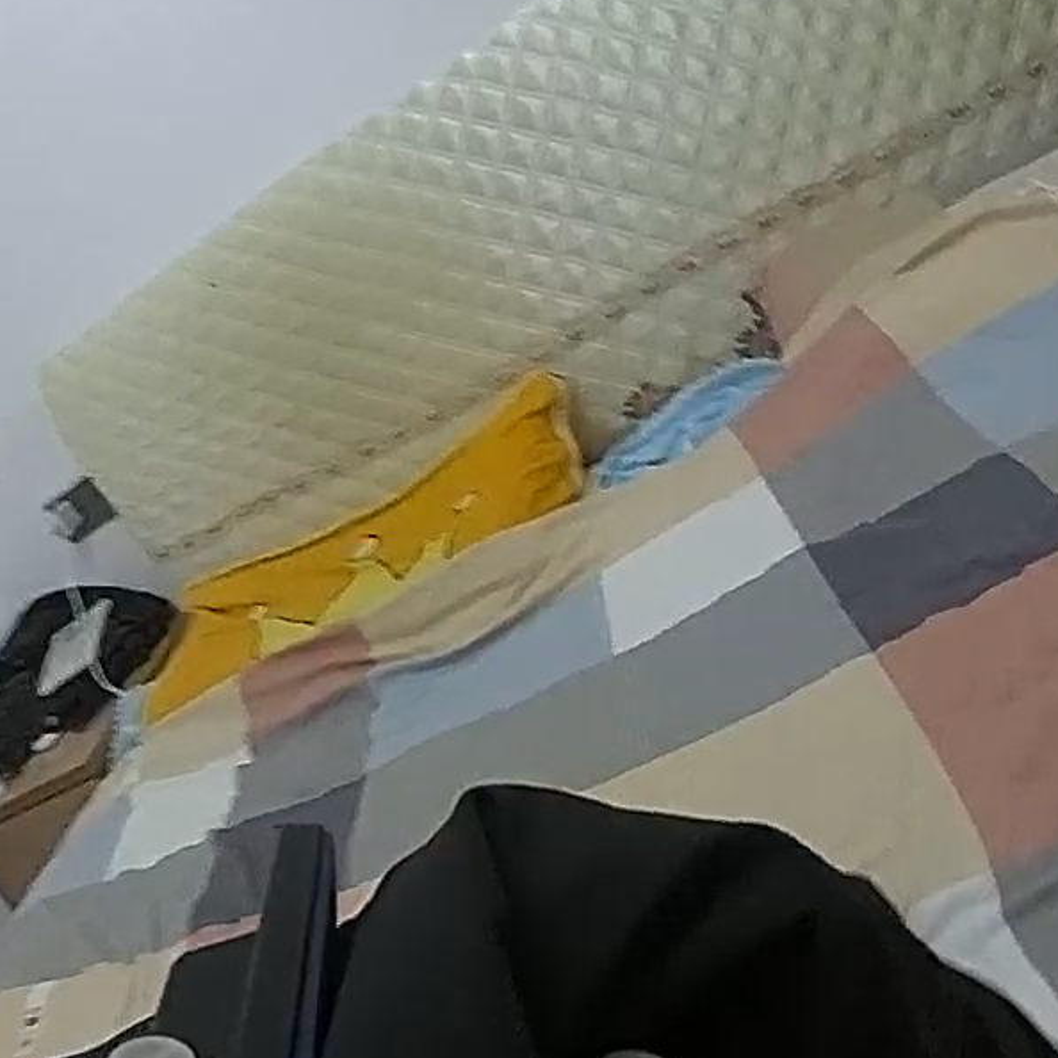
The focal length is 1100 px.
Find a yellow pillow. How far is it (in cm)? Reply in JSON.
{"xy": [510, 469], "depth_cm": 124.4}
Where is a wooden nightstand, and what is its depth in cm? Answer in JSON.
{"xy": [6, 838], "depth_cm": 164.3}
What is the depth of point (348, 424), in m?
1.477
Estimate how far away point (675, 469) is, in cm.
109.6
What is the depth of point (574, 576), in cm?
106.6
